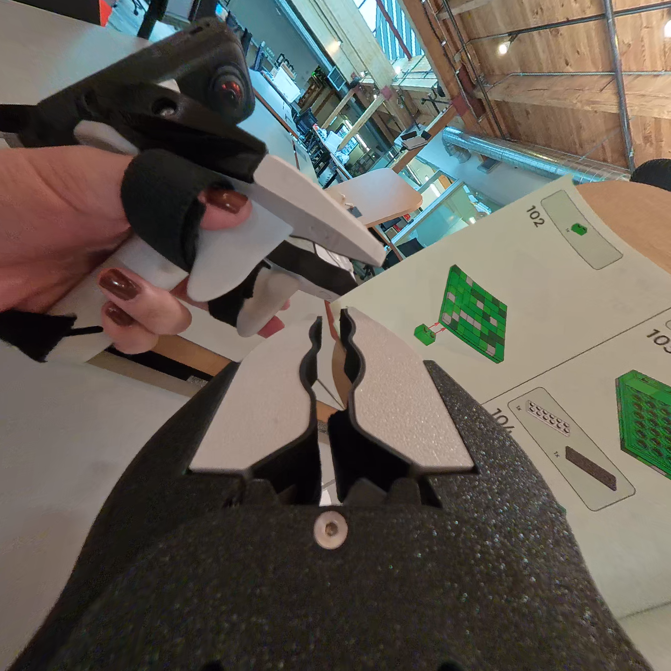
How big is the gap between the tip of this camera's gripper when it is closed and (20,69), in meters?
0.50

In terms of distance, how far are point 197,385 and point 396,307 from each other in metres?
0.23

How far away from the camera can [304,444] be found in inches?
2.76

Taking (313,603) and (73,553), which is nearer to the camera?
(313,603)

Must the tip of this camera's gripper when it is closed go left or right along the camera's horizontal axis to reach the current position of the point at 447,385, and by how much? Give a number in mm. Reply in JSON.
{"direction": "right", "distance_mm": 36}

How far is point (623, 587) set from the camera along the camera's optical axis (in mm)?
118

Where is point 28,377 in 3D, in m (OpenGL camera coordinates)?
(-0.218, -0.030, -0.200)

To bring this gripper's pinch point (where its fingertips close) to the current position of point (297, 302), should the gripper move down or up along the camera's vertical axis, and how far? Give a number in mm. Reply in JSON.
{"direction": "up", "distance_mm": 46}

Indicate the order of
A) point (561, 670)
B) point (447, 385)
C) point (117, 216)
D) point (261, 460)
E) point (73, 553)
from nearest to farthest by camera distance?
1. point (561, 670)
2. point (261, 460)
3. point (447, 385)
4. point (117, 216)
5. point (73, 553)

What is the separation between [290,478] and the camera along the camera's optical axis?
74 mm

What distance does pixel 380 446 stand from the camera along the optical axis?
6.8 centimetres

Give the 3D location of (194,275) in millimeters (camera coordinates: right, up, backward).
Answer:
(-52, 22, -105)

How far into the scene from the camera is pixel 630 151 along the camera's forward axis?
2.82 meters

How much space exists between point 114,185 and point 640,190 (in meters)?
0.26

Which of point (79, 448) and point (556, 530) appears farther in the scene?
point (79, 448)

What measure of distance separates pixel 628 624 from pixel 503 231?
192 millimetres

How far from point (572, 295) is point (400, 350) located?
11.9cm

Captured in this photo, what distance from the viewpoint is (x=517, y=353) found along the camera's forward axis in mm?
152

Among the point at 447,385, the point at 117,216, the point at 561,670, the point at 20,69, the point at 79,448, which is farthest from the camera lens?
the point at 20,69

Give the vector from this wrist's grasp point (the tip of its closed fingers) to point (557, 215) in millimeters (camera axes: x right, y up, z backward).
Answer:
(134, 62, -24)

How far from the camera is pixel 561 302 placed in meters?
0.15

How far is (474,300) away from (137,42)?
1.05 m

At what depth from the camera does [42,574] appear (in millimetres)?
155

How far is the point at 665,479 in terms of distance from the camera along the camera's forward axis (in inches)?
4.80

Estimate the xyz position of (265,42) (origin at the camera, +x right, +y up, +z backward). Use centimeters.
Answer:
(-123.0, 517.4, -496.5)

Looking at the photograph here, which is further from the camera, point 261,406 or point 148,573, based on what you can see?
point 261,406

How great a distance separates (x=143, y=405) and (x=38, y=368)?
2.90 inches
